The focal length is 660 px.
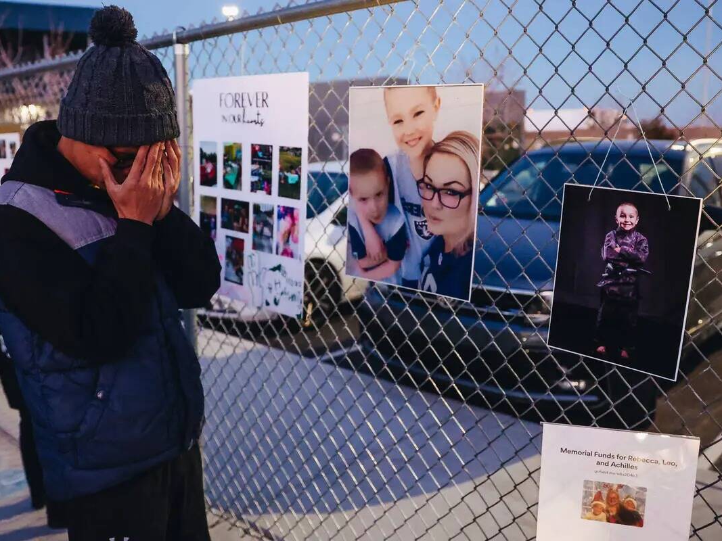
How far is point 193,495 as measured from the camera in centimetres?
212

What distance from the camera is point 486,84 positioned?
6.17 ft

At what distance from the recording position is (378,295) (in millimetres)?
4526

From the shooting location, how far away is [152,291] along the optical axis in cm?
178

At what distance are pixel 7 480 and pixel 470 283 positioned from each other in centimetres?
305

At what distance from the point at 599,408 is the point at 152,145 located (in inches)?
127

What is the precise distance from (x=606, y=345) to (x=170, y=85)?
1.37 m

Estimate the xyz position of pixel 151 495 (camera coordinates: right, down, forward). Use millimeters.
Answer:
(-601, 647, 1923)

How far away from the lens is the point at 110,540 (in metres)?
1.89

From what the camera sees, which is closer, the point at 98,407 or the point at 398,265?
the point at 98,407

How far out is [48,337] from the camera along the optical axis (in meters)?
1.65

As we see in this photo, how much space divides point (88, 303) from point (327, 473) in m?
2.43

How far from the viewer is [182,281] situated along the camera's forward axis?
208 centimetres

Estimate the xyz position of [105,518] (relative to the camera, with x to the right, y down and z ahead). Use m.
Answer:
(-0.71, 0.69, 1.86)

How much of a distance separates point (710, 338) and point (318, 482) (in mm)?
4060

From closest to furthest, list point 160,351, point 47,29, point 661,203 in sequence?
point 661,203, point 160,351, point 47,29

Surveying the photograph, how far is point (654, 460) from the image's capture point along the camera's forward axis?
5.36ft

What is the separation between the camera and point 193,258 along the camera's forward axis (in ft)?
6.72

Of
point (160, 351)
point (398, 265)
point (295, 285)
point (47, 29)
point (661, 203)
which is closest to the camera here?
point (661, 203)

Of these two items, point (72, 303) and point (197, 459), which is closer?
point (72, 303)

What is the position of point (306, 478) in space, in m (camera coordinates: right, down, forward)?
(-0.30, 1.15, 3.68)

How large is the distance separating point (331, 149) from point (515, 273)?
1.60m

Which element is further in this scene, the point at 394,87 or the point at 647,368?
the point at 394,87
